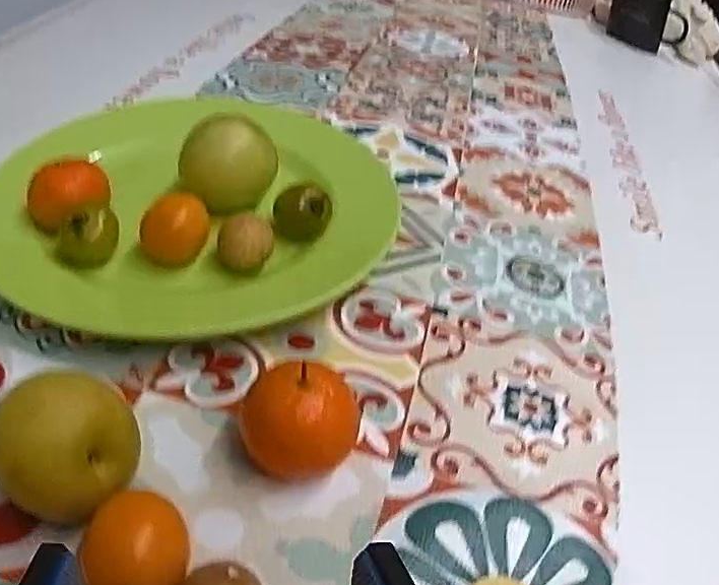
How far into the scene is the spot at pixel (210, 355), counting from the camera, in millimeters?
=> 249 millimeters
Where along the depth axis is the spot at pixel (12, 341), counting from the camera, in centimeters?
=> 24.0 centimeters
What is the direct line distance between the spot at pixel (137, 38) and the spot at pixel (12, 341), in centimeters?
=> 42.2 centimeters
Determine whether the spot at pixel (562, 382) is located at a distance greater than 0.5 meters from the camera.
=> No
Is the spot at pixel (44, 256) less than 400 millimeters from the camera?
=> Yes
